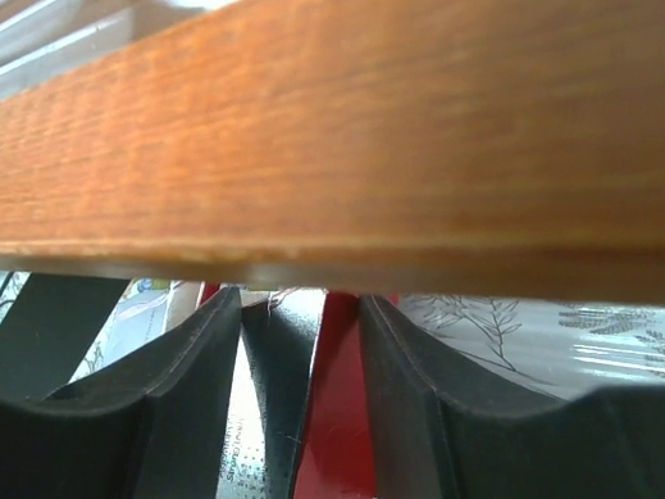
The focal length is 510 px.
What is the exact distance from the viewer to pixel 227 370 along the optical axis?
0.407 feet

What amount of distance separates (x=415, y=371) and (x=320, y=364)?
0.050 m

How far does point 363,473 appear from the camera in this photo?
0.464 ft

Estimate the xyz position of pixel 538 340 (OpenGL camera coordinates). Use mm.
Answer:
(67, -29, -168)

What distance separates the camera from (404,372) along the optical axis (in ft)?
0.282

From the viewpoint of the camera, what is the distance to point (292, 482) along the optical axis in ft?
0.412

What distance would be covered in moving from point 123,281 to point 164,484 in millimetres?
209

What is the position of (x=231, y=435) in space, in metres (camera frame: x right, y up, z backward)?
(-0.028, -0.051, -0.139)

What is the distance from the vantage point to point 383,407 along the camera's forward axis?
105 millimetres

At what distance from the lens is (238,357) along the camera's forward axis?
146 millimetres

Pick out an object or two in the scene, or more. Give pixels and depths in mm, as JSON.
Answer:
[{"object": "red carton", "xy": [331, 432], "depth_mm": 134}]

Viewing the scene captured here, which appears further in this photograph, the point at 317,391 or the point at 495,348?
the point at 495,348

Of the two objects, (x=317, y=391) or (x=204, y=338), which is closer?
(x=204, y=338)

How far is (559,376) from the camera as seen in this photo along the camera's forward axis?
0.162 m

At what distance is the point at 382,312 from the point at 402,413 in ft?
0.125

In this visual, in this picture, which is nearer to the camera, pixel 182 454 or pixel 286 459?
pixel 182 454

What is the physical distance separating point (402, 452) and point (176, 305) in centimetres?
10.6

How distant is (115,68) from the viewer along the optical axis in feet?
0.141
